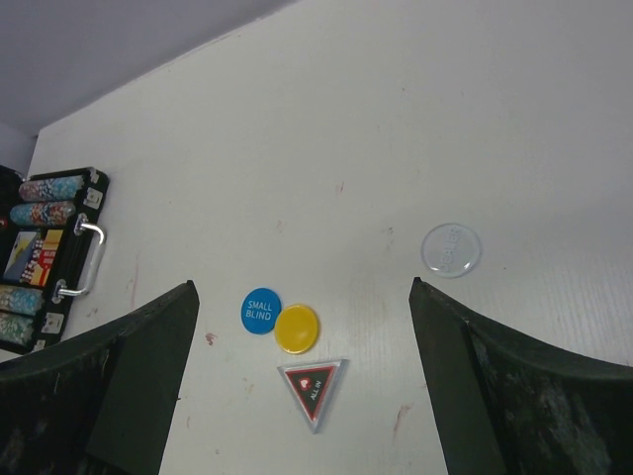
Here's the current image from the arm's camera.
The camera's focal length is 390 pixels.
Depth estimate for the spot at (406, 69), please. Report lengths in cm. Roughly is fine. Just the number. 43
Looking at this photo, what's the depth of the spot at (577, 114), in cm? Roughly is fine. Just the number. 33
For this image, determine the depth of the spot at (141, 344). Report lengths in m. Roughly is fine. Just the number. 0.10
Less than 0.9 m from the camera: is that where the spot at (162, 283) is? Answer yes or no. yes
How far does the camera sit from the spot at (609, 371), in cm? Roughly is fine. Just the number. 6
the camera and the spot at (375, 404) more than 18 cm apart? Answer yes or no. yes
